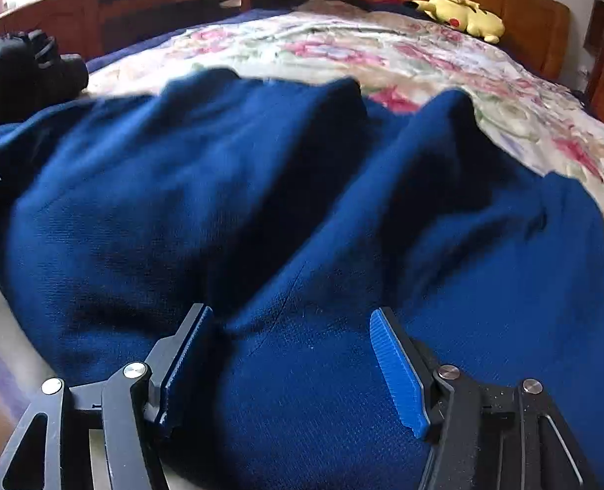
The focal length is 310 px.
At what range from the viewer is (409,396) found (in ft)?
0.24

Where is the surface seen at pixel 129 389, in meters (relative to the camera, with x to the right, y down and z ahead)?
(-0.043, 0.037, 0.062)

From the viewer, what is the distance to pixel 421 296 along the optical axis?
13.8cm

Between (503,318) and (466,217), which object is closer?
(503,318)

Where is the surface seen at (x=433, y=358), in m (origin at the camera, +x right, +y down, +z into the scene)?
(0.039, 0.034, 0.080)

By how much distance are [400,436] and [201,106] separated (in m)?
0.25

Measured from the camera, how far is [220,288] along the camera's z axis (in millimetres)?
127

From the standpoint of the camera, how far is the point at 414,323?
5.06 inches

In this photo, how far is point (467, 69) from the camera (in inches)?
26.71

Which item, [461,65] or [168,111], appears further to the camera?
[461,65]

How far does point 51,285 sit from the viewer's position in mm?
96

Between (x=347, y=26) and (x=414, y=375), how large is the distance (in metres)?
1.00

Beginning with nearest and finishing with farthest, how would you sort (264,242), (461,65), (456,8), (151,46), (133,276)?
(133,276)
(264,242)
(151,46)
(461,65)
(456,8)

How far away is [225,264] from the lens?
13.1 centimetres

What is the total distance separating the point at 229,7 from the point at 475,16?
1.20 metres

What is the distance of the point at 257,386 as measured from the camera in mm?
100

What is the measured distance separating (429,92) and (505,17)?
1.39m

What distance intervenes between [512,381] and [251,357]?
0.383 feet

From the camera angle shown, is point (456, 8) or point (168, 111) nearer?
point (168, 111)

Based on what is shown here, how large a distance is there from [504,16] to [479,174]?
1646mm

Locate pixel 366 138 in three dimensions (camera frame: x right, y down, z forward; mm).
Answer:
(49, -80, 217)

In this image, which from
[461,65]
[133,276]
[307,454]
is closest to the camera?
[307,454]

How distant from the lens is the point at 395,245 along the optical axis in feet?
0.49
